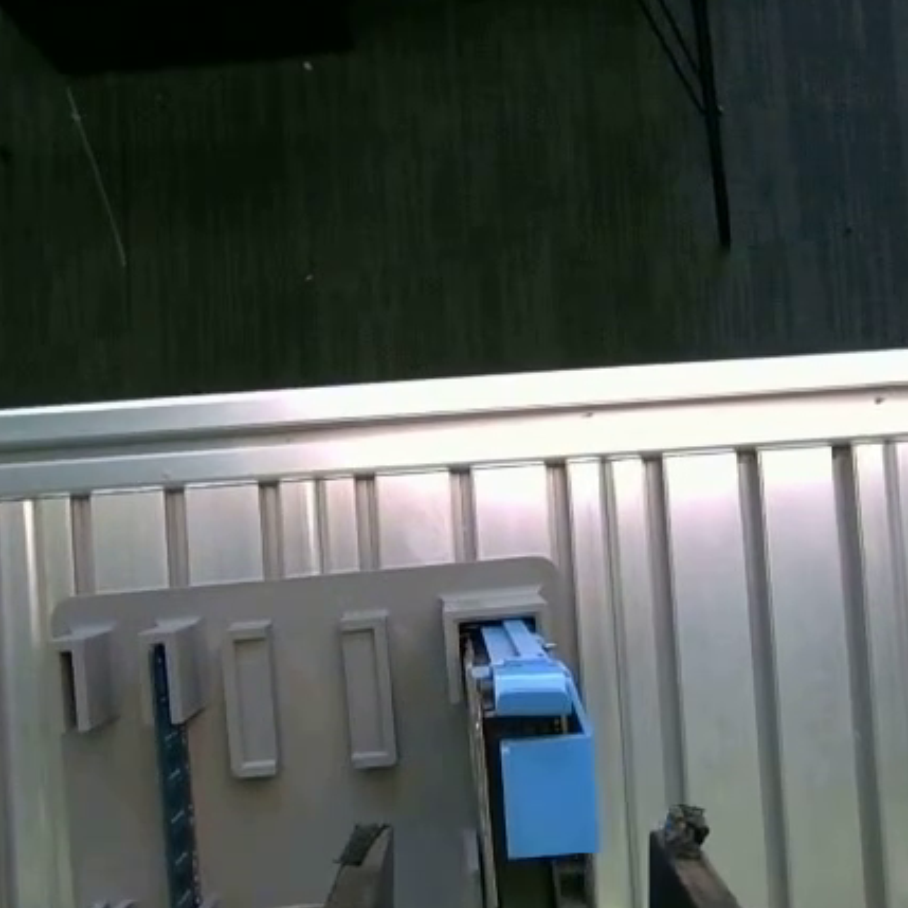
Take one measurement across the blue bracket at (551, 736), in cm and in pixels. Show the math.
Actual size ≈ 2.1 cm
Edge pixels: (499, 743), (592, 732)
Size in the image = √((592 − 499)² + (743 − 732)²) = 94 px
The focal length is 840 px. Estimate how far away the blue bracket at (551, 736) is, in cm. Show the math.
Depth = focal length × actual size / size in the image = 840 × 2.1 / 94 = 18.8 cm
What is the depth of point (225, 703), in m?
0.33
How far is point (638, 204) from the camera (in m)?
1.14
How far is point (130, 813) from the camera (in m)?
0.33
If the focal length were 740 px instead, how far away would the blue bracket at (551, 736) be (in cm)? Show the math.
Depth = focal length × actual size / size in the image = 740 × 2.1 / 94 = 16.5 cm
